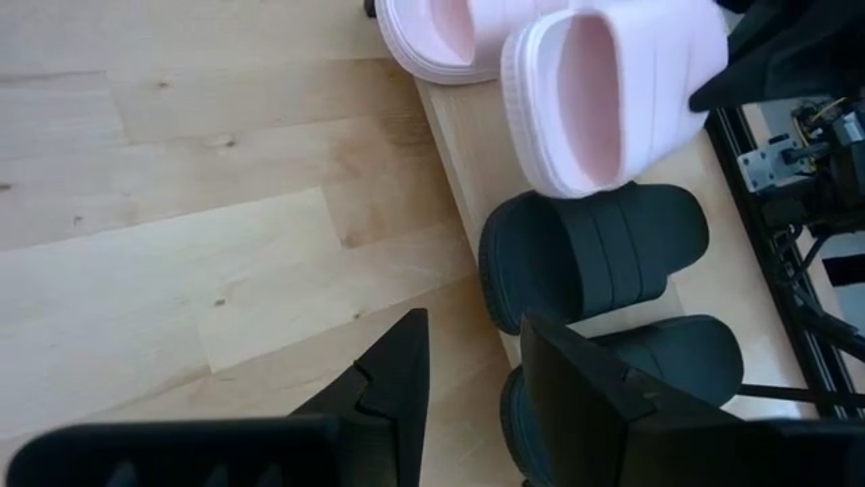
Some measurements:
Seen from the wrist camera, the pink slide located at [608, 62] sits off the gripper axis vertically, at 6.8 centimetres up.
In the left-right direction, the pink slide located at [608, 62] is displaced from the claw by 7.3 centimetres right.
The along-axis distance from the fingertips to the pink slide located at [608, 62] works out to 13.1 centimetres.
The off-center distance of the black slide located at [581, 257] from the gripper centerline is 8.1 centimetres right.
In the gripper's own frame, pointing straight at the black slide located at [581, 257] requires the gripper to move down.
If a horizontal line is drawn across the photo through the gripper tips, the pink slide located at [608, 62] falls above it.
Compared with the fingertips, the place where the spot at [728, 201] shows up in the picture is higher.
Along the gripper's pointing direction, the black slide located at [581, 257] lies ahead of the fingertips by 16.1 centimetres.
